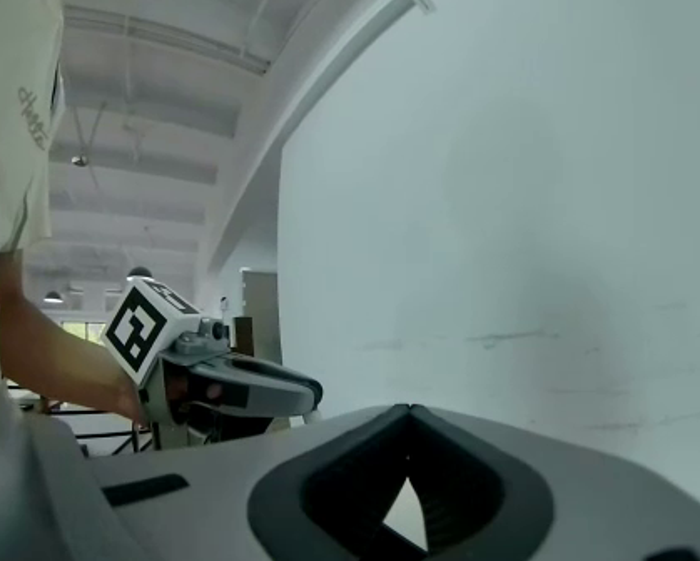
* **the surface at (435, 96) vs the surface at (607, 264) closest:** the surface at (607, 264)
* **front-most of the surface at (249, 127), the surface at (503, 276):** the surface at (503, 276)
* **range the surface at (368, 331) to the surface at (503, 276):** 15 inches
